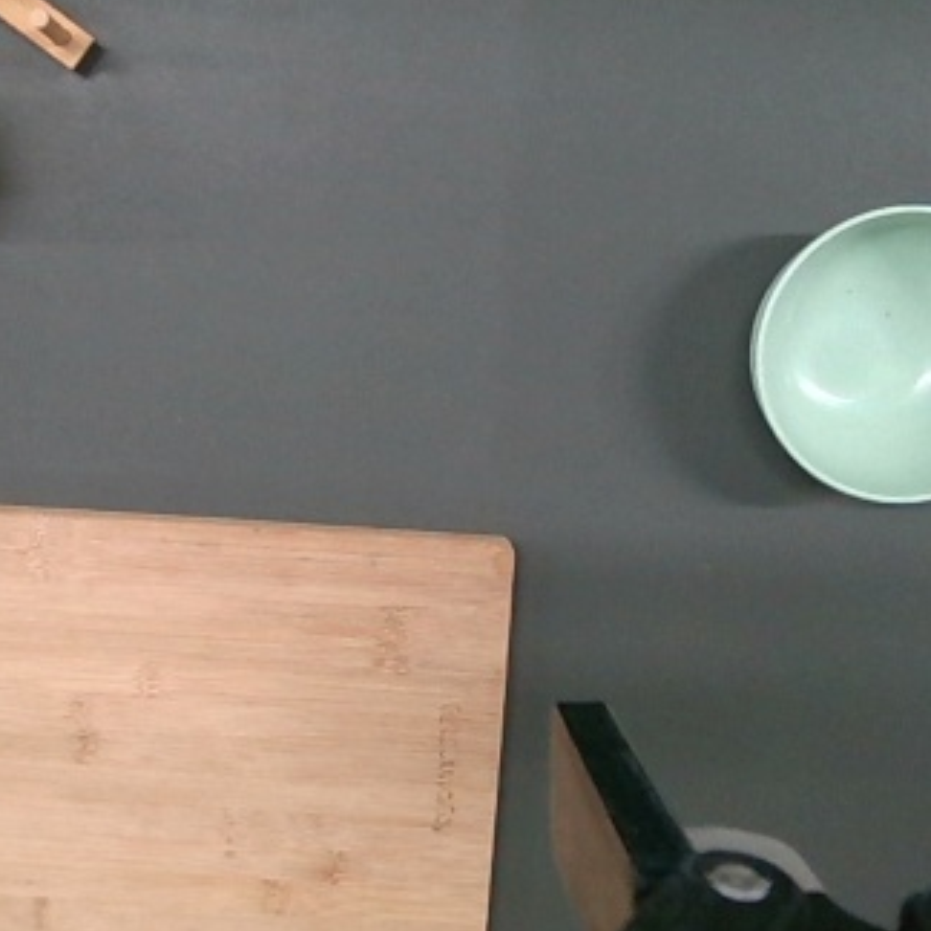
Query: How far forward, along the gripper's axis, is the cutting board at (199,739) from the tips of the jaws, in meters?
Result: 0.389 meters.
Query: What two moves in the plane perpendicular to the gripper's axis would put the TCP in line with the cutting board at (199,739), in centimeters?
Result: Left: 4.2 centimeters, down: 16.7 centimeters.
